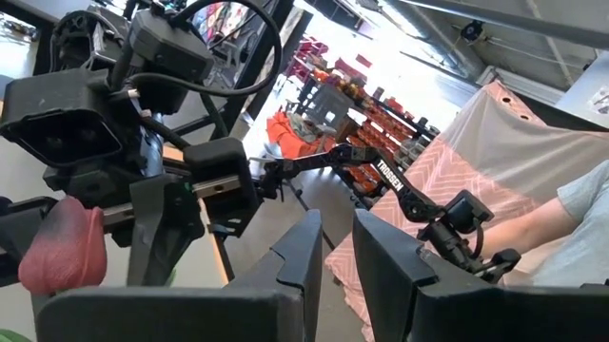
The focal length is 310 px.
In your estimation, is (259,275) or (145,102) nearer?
(259,275)

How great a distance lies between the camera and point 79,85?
0.555 ft

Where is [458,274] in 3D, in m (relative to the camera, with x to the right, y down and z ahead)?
(0.031, 0.021, 0.063)

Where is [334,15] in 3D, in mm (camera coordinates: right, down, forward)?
(490, -2847, 5506)

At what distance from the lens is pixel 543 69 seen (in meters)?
4.883

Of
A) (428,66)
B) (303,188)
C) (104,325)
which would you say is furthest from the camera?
(428,66)

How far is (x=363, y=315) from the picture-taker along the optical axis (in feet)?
7.070

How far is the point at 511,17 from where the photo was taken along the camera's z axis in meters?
2.464

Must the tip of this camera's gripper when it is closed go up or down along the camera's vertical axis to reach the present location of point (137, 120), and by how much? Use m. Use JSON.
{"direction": "up", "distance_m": 0.055}

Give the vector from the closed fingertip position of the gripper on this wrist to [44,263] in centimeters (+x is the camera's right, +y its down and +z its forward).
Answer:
(-14.5, 2.7, 4.7)

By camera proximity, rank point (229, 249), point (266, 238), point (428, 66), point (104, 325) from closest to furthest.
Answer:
point (104, 325), point (229, 249), point (266, 238), point (428, 66)

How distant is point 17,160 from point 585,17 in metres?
4.390

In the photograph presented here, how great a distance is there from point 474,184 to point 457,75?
431.5 cm

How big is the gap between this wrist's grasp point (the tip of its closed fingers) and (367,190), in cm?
387.1

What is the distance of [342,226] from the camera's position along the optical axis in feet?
10.655

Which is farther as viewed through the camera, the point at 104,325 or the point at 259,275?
the point at 259,275

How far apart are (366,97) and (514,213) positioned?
8.998 ft

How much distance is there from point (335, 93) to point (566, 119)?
8.886 ft

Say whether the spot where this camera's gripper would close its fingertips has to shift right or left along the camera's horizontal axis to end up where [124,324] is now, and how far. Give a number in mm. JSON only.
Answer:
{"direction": "left", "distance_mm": 31}

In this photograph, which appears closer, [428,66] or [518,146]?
[518,146]

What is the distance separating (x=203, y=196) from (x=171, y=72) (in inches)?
3.73

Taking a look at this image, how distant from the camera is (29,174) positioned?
1.943ft

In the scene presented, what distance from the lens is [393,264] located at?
68 mm

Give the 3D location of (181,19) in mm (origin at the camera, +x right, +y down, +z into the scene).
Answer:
(-90, -111, 219)

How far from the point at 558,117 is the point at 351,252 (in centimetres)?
155.5

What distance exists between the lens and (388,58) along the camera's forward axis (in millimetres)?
5554

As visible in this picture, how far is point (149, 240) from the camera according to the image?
168 mm
